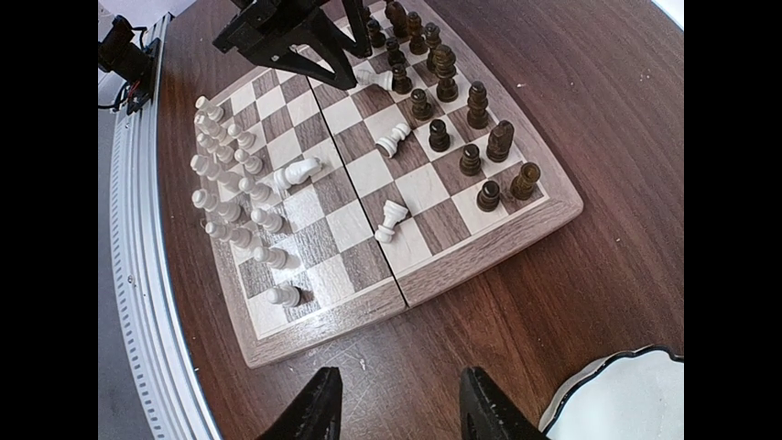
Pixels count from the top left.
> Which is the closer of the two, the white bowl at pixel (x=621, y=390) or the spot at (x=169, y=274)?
the white bowl at pixel (x=621, y=390)
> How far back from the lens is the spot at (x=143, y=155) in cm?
roughly 34.2 centimetres
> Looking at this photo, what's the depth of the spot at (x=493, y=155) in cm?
roughly 20.6 centimetres
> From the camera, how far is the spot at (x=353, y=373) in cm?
roughly 21.9 centimetres
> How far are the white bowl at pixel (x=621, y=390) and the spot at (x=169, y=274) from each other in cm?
roughly 42.9 centimetres
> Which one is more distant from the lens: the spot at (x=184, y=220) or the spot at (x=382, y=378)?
the spot at (x=184, y=220)
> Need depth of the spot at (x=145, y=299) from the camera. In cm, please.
roughly 27.9 centimetres
